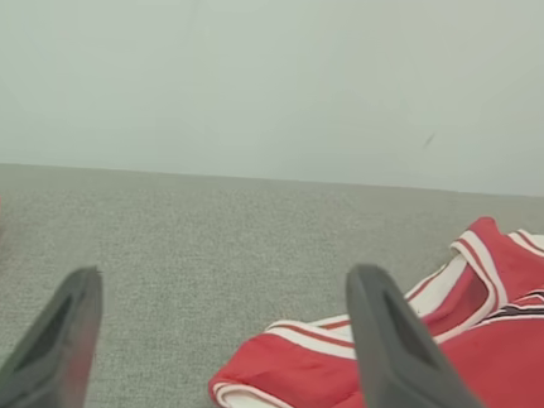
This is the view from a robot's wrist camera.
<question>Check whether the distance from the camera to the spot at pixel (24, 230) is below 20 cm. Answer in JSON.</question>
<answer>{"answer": false}</answer>
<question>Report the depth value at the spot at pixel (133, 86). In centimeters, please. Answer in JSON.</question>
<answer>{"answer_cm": 67.8}</answer>
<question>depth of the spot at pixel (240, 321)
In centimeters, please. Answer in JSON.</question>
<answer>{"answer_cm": 32.5}</answer>
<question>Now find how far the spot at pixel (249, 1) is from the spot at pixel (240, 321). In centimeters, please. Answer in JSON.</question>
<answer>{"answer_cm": 43.1}</answer>
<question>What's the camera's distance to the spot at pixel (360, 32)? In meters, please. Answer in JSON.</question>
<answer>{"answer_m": 0.681}</answer>
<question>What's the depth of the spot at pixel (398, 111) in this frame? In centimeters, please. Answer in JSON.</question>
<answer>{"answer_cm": 71.7}</answer>
